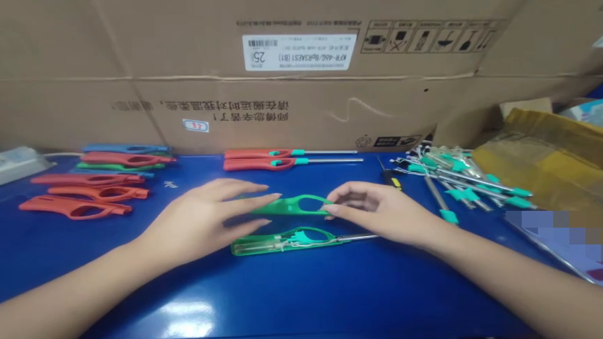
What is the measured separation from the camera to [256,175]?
0.405 m

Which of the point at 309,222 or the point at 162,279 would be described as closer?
the point at 162,279

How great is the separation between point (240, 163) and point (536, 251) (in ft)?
1.504

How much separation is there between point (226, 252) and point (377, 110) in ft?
1.258

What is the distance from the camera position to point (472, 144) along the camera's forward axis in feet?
1.795

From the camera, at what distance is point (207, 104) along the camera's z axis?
0.378m

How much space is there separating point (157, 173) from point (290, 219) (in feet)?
0.870

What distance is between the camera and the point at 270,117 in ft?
1.347

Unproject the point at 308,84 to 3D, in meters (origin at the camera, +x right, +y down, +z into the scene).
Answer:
(0.007, -0.163, 0.373)

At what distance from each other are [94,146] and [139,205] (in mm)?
199

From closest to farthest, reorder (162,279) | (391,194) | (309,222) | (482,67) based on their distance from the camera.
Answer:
(162,279) < (391,194) < (309,222) < (482,67)

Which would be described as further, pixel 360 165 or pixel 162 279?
pixel 360 165

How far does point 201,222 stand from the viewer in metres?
0.190

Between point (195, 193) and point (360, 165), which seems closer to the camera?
point (195, 193)

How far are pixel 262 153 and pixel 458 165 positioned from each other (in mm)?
354

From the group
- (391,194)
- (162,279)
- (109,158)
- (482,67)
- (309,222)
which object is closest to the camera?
(162,279)

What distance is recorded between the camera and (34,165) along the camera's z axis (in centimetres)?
35.0

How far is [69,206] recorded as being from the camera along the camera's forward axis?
0.277 metres

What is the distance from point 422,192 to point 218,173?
14.37 inches

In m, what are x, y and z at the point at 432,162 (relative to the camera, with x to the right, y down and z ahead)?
(0.239, -0.011, 0.459)

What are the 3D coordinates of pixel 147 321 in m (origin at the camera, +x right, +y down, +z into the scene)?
(-0.149, 0.194, 0.172)

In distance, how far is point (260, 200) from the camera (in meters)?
0.239

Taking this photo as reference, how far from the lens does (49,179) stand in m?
0.307
